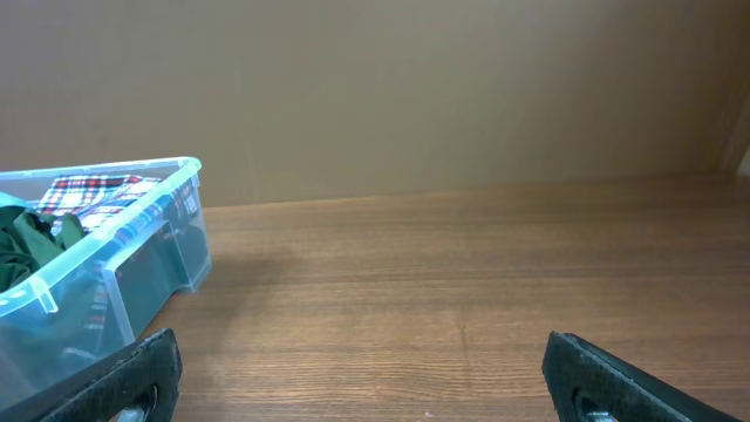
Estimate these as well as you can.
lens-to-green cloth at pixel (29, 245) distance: 29.7 cm.
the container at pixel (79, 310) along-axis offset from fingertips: 14.7 cm.
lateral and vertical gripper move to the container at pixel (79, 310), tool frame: Left by 21.5 cm / down by 11.0 cm.
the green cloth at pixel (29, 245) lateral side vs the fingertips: Left.
